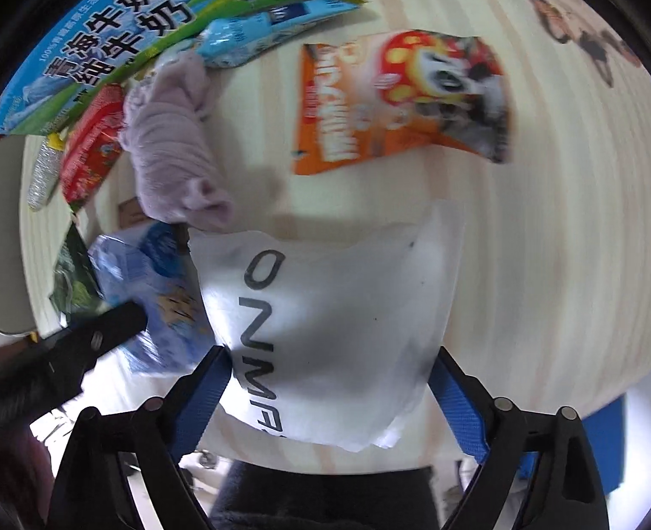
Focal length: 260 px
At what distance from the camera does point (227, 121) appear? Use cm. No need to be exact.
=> About 14 centimeters from the camera.
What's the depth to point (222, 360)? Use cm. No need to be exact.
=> Looks like 10 centimeters.
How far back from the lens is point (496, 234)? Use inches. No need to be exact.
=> Looks like 5 inches.
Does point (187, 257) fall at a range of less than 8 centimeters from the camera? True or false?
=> False
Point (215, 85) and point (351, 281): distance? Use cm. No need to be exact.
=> I get 16 centimeters.
